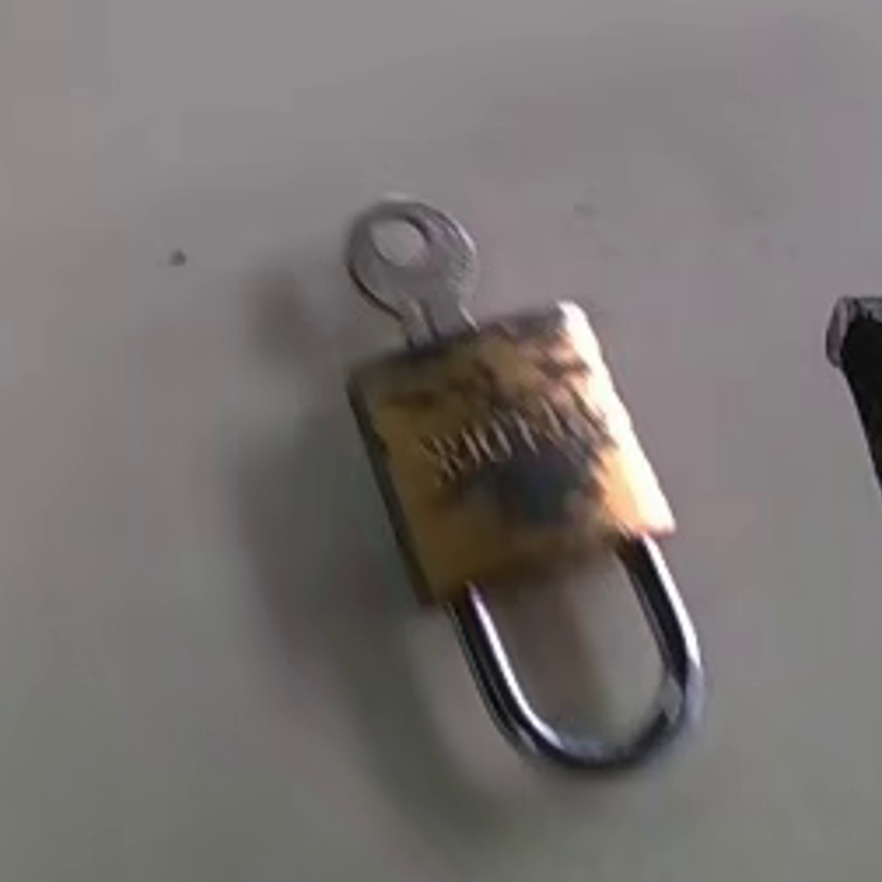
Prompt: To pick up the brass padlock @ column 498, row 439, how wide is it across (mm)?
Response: 23 millimetres.

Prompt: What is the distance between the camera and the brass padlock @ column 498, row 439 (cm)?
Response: 12.6 centimetres.

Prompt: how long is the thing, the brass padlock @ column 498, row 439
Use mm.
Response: 57 millimetres.

